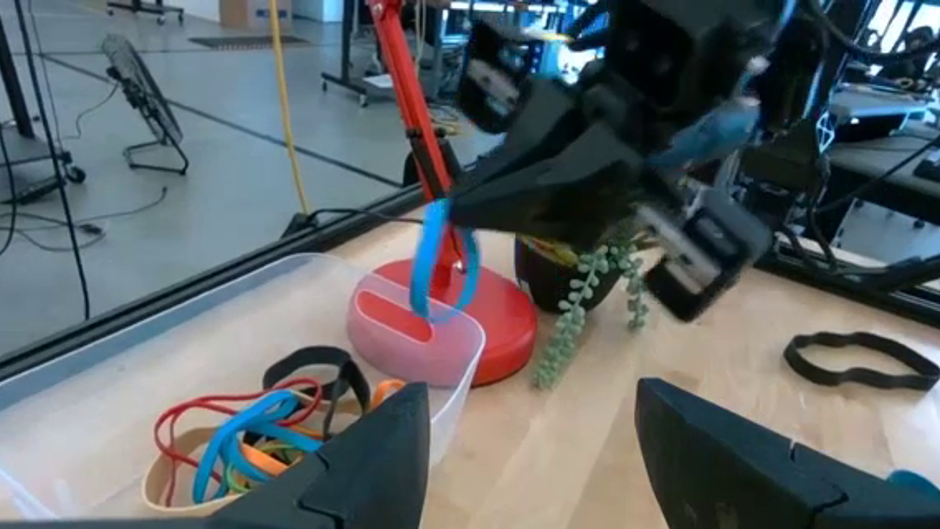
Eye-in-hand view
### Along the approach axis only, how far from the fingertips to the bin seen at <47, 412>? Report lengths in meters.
0.166 m

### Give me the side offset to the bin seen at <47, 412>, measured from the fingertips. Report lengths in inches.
left 10.2 in

